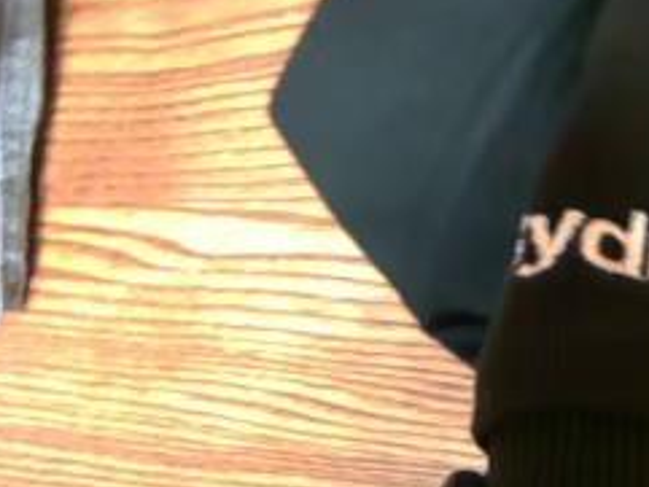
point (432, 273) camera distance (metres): 0.232
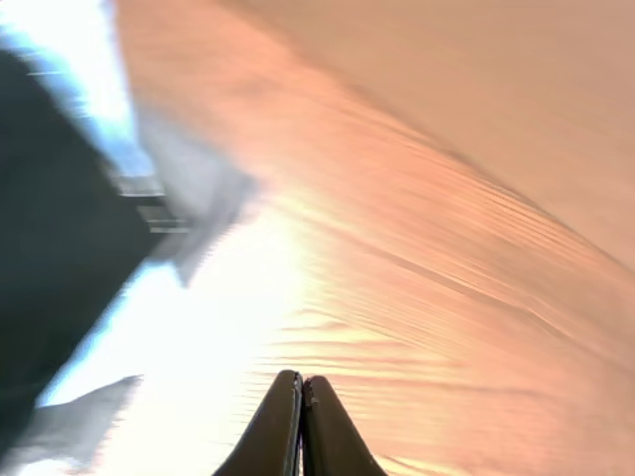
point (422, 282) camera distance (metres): 0.507
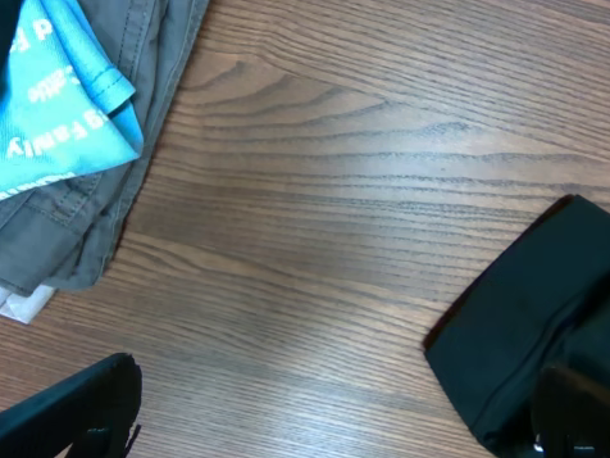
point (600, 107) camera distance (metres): 0.257
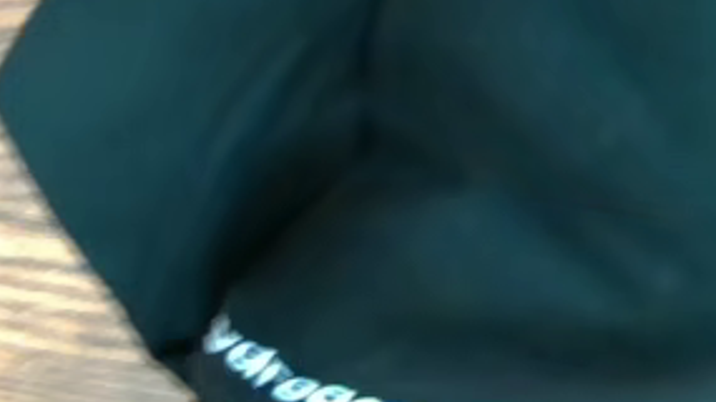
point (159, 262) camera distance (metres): 0.199
